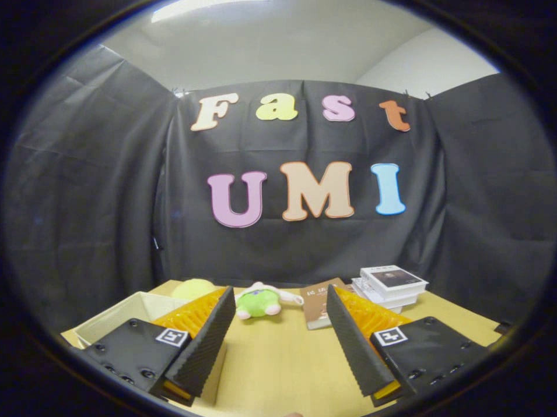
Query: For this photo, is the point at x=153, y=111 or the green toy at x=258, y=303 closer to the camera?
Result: The green toy at x=258, y=303
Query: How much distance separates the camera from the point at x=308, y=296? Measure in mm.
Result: 611mm
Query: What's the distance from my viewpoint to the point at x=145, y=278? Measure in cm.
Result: 86.3cm
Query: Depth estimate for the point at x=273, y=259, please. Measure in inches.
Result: 38.3in
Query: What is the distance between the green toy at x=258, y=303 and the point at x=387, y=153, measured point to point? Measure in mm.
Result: 1075mm
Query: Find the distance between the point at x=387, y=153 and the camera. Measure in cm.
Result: 93.9cm
